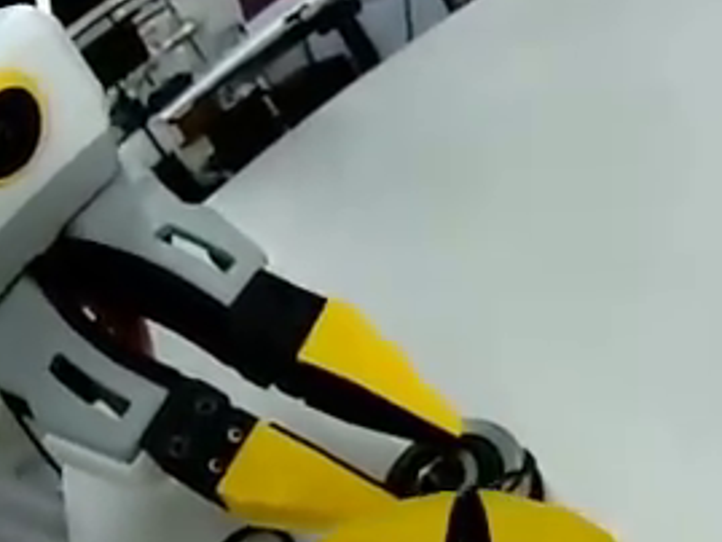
[request] Which lies at the greater depth: pixel [656, 395] or pixel [318, 76]?
[reply] pixel [318, 76]
[request] Please give distance of pixel [508, 277] from pixel [318, 76]. Give it in metres. Number only.
[reply] 2.175
[request] How far off is pixel [489, 258] from whoever took this picture, in metres? Number only.
[reply] 0.232
